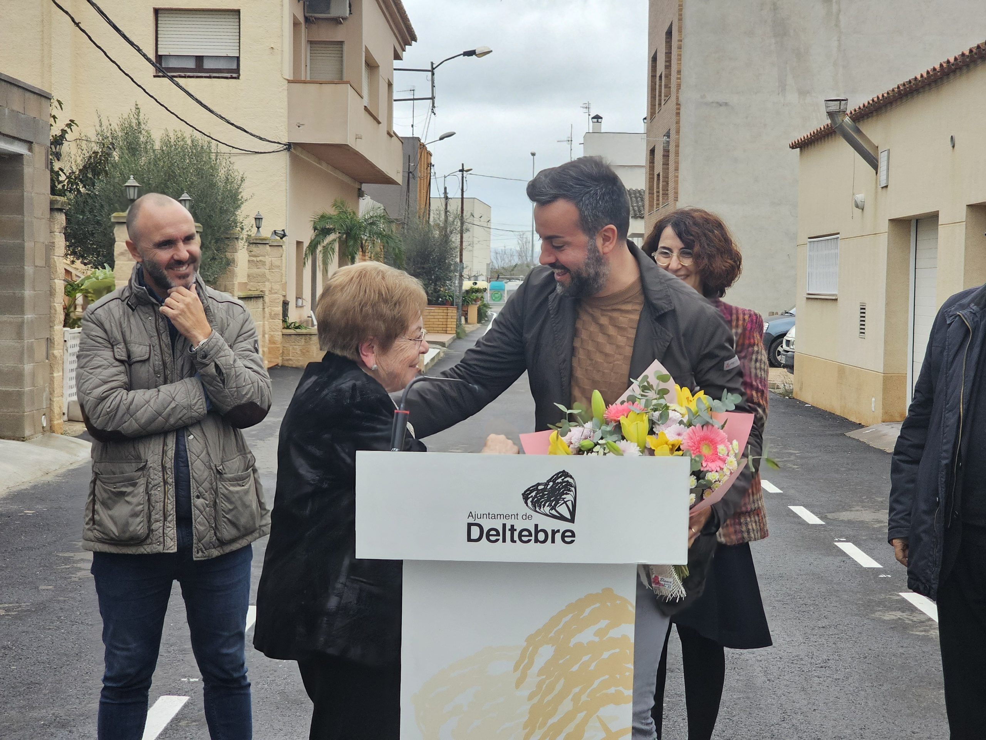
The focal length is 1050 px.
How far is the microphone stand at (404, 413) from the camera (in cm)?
252.0
